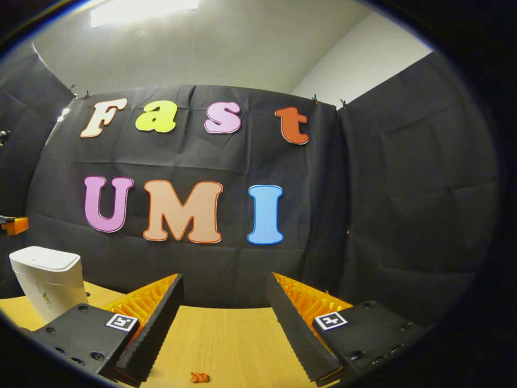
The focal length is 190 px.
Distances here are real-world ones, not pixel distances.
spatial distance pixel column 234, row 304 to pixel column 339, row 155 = 104.9 centimeters
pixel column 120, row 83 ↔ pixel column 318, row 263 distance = 301.1 centimeters
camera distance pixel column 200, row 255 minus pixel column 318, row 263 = -11.7 centimeters
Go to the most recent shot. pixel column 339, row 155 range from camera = 102.6 centimeters
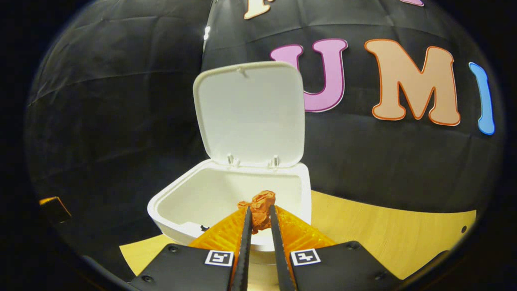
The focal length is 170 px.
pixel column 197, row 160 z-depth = 86.3 centimeters
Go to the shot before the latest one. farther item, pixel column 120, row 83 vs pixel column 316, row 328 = pixel column 120, row 83
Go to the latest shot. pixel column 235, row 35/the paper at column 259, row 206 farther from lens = pixel column 235, row 35
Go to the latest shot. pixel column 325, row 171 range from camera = 61.1 centimeters
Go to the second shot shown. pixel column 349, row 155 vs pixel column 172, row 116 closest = pixel column 349, row 155
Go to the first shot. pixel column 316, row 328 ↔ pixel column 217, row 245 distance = 71.2 centimeters
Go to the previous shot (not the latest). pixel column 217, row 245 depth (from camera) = 73.3 centimeters
